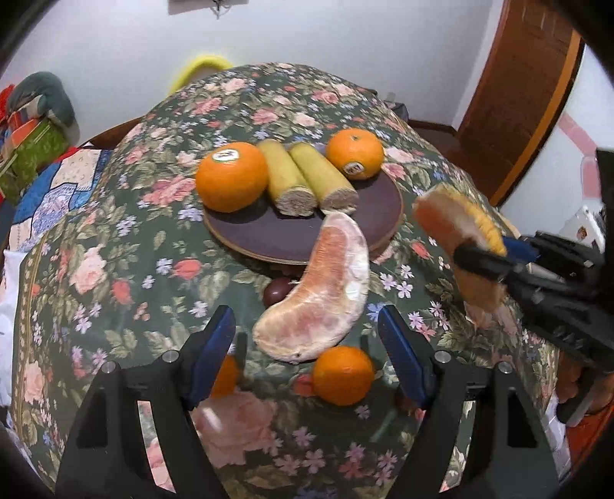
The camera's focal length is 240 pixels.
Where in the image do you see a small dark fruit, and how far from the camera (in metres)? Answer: [278, 289], 0.160 m
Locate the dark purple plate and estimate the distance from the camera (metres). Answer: [268, 238], 0.191 m
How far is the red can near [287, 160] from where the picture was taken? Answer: I can't tell, because I don't see any red can.
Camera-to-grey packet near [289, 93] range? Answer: I don't see a grey packet.
